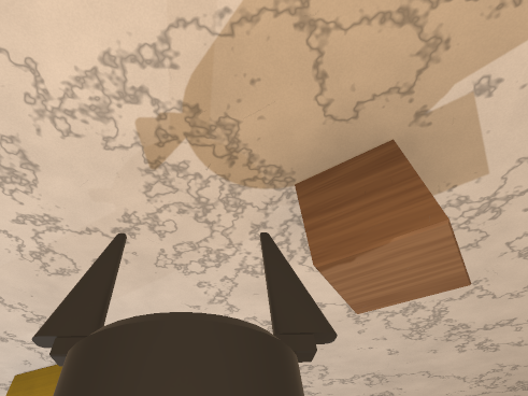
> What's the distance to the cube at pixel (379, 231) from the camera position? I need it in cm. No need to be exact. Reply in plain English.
12 cm or so.
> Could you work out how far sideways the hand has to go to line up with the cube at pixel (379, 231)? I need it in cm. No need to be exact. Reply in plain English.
I'd say 7 cm to the right.
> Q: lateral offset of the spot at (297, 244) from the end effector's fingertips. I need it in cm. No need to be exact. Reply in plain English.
That's 6 cm to the right.
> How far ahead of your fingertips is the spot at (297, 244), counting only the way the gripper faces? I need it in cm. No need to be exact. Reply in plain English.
About 3 cm, forward only.
